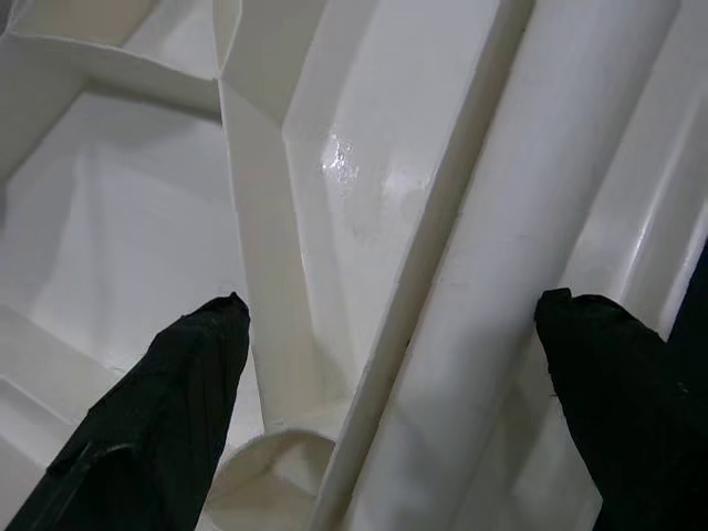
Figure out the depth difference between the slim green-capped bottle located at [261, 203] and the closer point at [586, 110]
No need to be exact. not found
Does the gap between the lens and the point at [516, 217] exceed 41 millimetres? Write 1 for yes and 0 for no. 1
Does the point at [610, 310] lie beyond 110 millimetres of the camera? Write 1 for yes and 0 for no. 0
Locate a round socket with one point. [271, 470]
